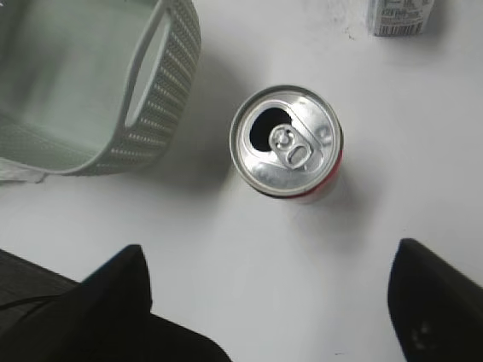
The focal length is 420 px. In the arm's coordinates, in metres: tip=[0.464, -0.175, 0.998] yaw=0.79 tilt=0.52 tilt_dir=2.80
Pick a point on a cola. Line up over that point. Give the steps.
Cola: at (286, 144)
Going straight down, the gripper lands at: (328, 231)
Error right in the image ≈ -0.007 m
Error up in the image ≈ 0.048 m
Image right, in the arm's axes = (cos(yaw), sin(yaw)) = (cos(0.79), sin(0.79)) = (0.704, 0.710)
Image up, in the arm's axes = (-sin(yaw), cos(yaw)) = (-0.710, 0.704)
Move = error right × image right + error up × image up = -0.007 × (0.704, 0.710) + 0.048 × (-0.710, 0.704) = (-0.039, 0.029) m
Target = tip + move = (0.464, -0.175) + (-0.039, 0.029) = (0.425, -0.146) m
Distance to move = √((-0.039)² + 0.029²) = 0.049 m
Lined up to begin with (within 0.02 m)? 0.049 ≥ 0.02, so no
